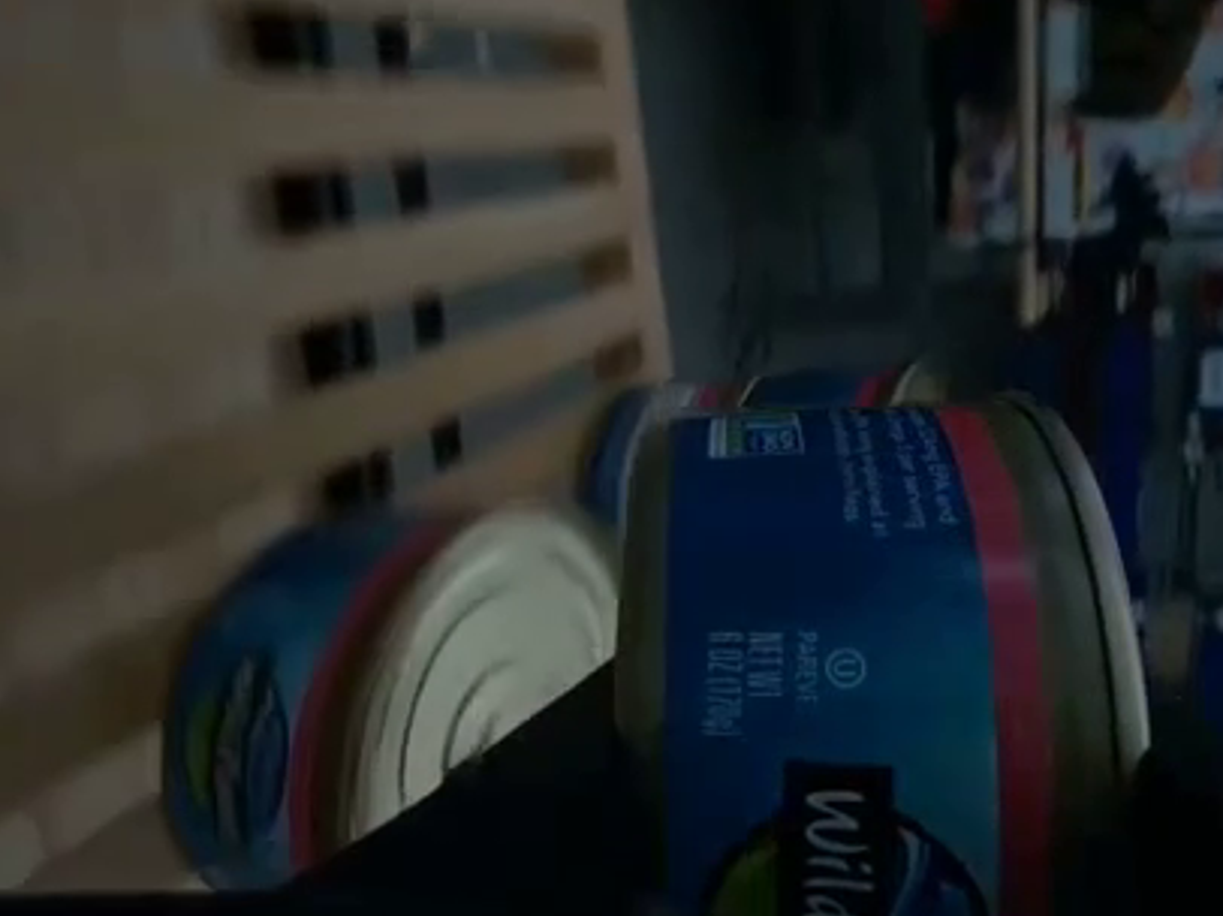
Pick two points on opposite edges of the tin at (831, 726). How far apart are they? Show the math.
Real size ≈ 4.3 cm
Edges: (622, 728), (1146, 723)
Apparent size = √((1146 - 622)² + (728 - 723)²) = 524 px
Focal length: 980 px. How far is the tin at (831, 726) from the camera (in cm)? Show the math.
Distance from the camera = focal length × real size / apparent size = 980 × 4.3 / 524 = 8.0 cm
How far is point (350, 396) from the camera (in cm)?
40.7
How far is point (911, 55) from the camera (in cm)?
279.6
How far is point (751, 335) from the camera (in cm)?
276.6
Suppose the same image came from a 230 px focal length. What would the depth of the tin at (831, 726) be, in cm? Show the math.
Distance from the camera = focal length × real size / apparent size = 230 × 4.3 / 524 = 1.9 cm
